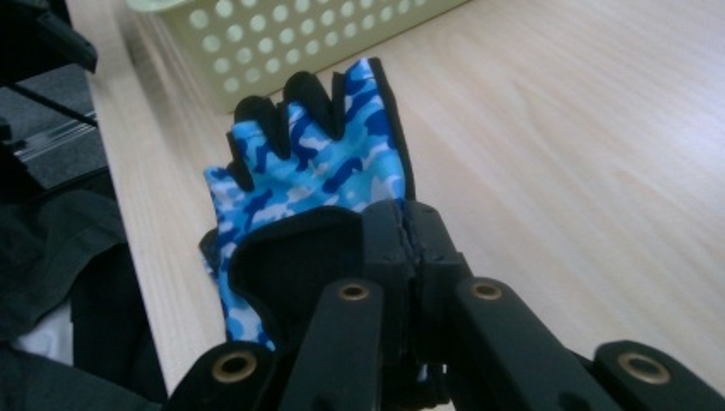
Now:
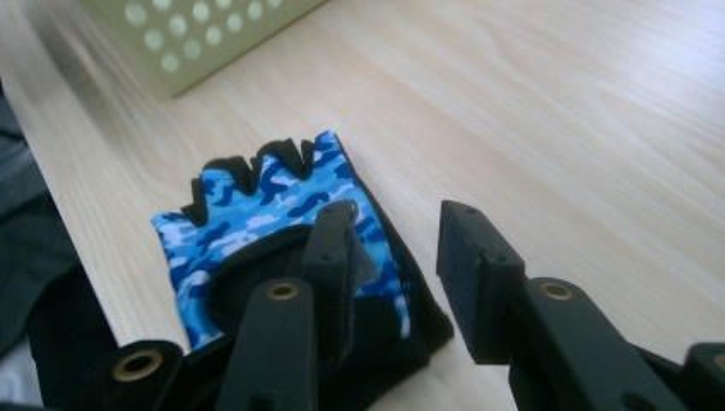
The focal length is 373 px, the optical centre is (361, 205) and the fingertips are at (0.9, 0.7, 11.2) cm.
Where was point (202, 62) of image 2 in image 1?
[258, 87]
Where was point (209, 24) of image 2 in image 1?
[271, 55]
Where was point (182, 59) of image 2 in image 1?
[242, 81]
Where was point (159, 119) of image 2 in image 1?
[214, 130]
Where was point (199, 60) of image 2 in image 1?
[256, 85]
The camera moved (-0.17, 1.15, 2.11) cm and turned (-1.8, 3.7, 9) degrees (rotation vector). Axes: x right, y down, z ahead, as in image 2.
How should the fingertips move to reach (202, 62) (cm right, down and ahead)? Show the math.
In image 1: (258, 87)
Lens distortion: small
Without the rotation = (258, 87) rotated by (1.8, -3.7, -9) degrees = (212, 91)
Disparity in y = 91 - 62 = 29 px
Pixels from centre = 91 - 205 = -114 px
Depth = (focal length * move down - pixels from centre * move ahead) / disparity = (373 * 1.15 - (-114) * 2.11) / 29 = (428.95 - (-240.54)) / 29 = 669.49 / 29 = 23.1 cm
Right of the camera = (x - centre x) * depth / focal length = (202 - 361) * 23.1 / 373 = -9.8 cm
Down from the camera = (y - centre y) * depth / focal length = (62 - 205) * 23.1 / 373 = -8.9 cm
Offset = (right, down, depth) - fingertips = (-9.8, -8.9, 23.1) - (0.9, 0.7, 11.2) = (-10.7, -9.6, 11.9) cm
Between the fingers? no
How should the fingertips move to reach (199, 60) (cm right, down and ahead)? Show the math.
In image 1: (256, 85)
Lens distortion: small
Without the rotation = (256, 85) rotated by (1.8, -3.7, -9) degrees = (209, 90)
Disparity in y = 90 - 60 = 30 px
Pixels from centre = 90 - 205 = -115 px
Depth = (focal length * move down - pixels from centre * move ahead) / disparity = (373 * 1.15 - (-115) * 2.11) / 30 = (428.95 - (-242.65)) / 30 = 671.6 / 30 = 22.4 cm
Right of the camera = (x - centre x) * depth / focal length = (199 - 361) * 22.4 / 373 = -9.7 cm
Down from the camera = (y - centre y) * depth / focal length = (60 - 205) * 22.4 / 373 = -8.7 cm
Offset = (right, down, depth) - fingertips = (-9.7, -8.7, 22.4) - (0.9, 0.7, 11.2) = (-10.6, -9.4, 11.2) cm
Between the fingers? no
